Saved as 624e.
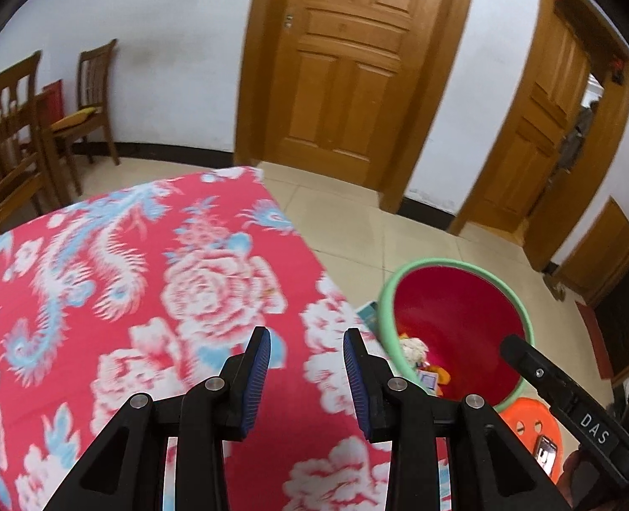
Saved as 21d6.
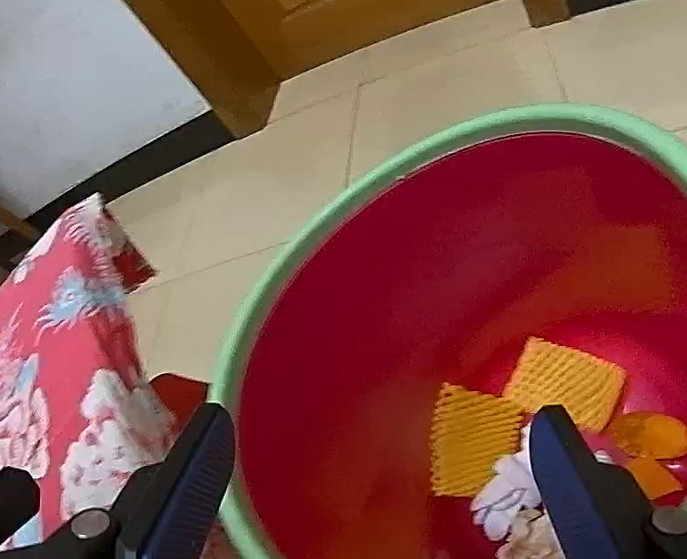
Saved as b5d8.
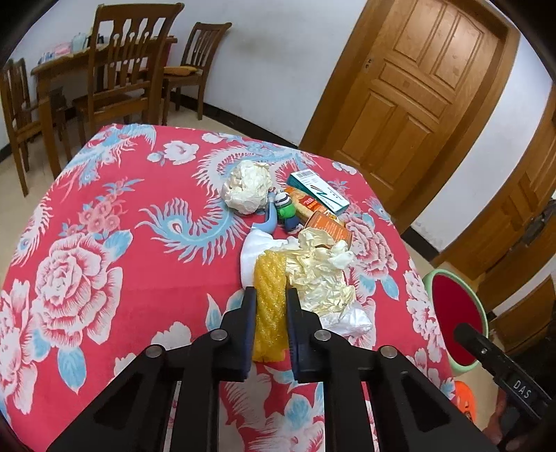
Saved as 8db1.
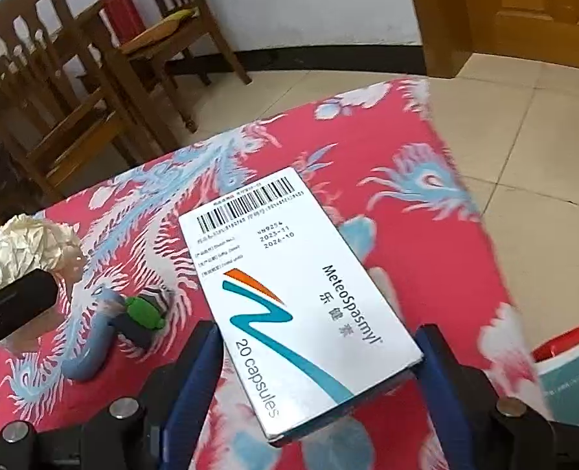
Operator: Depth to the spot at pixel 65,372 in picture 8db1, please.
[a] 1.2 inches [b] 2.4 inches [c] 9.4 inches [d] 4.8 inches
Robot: c
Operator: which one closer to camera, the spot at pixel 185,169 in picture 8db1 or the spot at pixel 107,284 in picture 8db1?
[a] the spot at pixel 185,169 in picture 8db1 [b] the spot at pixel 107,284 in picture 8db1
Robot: b
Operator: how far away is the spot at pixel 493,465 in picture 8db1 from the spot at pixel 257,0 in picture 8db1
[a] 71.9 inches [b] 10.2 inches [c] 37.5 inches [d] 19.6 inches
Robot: a
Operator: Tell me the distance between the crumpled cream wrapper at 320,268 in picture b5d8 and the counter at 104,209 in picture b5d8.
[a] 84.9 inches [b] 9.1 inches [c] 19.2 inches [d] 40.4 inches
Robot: b
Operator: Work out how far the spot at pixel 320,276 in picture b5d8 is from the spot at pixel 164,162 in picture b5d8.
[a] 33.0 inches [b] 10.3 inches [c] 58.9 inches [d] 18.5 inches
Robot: b
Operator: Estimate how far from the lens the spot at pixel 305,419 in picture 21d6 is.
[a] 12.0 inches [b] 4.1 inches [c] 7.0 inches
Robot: a
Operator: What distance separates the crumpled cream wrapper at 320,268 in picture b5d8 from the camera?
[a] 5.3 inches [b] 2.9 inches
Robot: a
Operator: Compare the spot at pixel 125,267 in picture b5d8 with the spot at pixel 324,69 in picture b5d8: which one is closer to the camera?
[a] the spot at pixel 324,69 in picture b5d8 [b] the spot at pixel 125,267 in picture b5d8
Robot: b
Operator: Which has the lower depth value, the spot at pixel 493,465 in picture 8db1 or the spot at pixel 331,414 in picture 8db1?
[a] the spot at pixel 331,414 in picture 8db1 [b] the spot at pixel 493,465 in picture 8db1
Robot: b
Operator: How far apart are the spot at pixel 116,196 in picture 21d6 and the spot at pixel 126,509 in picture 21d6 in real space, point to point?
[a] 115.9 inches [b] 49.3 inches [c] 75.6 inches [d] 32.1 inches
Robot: c
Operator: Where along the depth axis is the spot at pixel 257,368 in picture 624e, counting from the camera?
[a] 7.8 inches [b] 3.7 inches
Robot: b
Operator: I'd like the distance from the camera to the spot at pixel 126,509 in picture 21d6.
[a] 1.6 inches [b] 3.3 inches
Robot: b
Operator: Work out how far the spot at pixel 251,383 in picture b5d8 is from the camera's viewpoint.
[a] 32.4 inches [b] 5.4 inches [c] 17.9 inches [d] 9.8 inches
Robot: b
